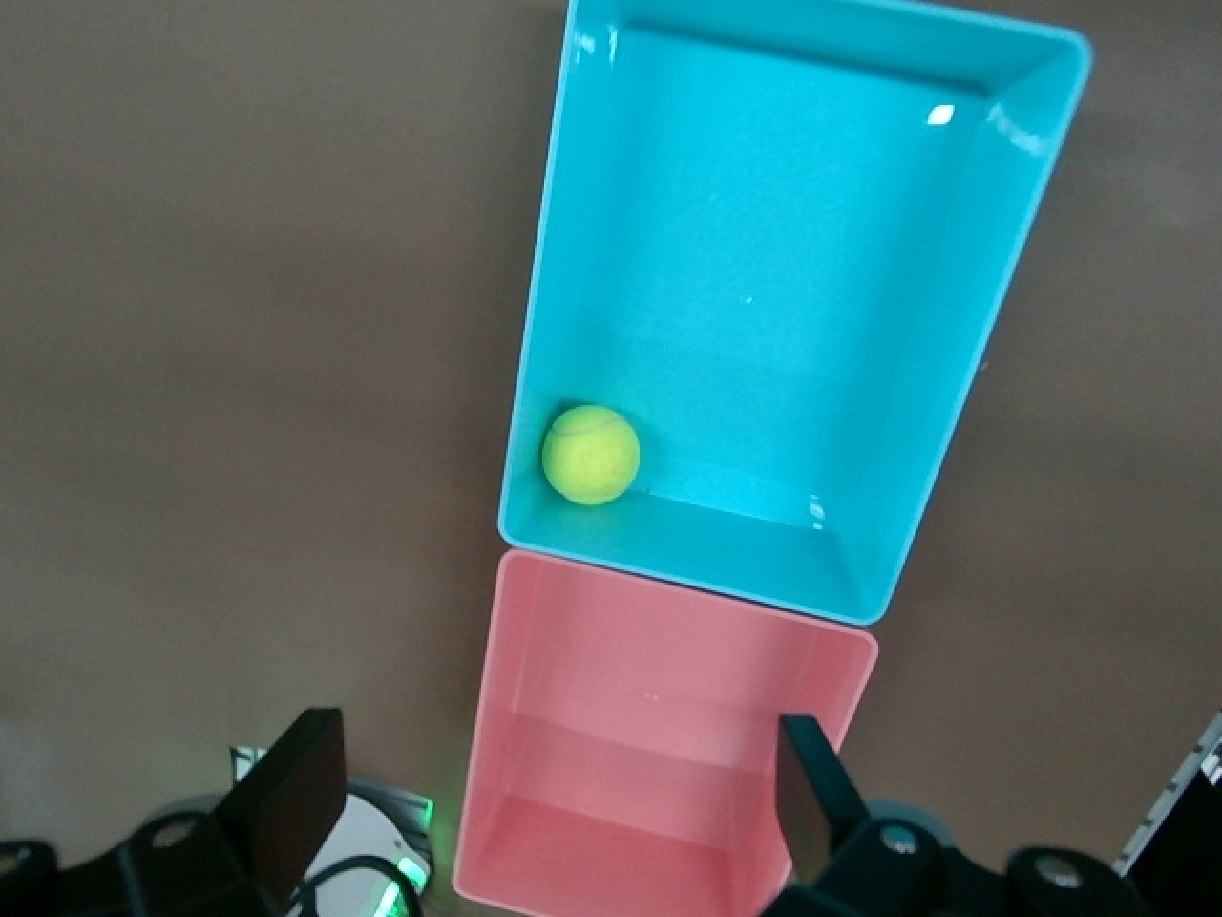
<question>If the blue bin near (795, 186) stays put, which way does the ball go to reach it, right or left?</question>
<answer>Right</answer>
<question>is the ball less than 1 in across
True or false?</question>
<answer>False</answer>
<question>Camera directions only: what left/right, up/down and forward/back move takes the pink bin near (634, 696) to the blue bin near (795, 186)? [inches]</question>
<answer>Right: 3.8 in, then up: 14.5 in, then back: 6.0 in</answer>
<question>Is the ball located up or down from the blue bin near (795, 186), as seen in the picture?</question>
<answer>Down</answer>
